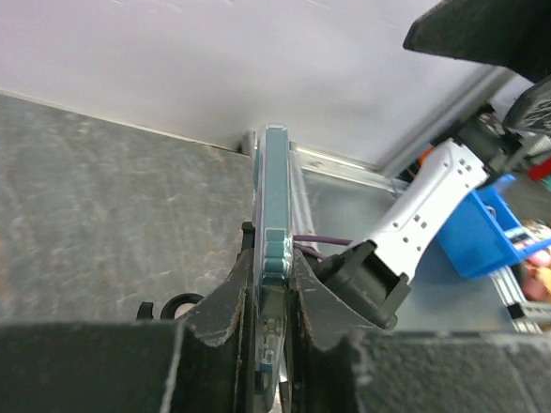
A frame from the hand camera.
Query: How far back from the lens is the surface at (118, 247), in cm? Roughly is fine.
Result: I'd estimate 40 cm.
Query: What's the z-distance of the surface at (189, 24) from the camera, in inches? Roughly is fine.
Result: Looks like 18 in.
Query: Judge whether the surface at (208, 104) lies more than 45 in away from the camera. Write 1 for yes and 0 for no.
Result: 0
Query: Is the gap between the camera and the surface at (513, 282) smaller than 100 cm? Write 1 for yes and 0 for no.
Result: 1
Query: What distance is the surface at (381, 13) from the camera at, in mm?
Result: 473 mm or so.
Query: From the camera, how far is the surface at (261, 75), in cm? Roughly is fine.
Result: The camera is 52 cm from the surface at (261, 75).
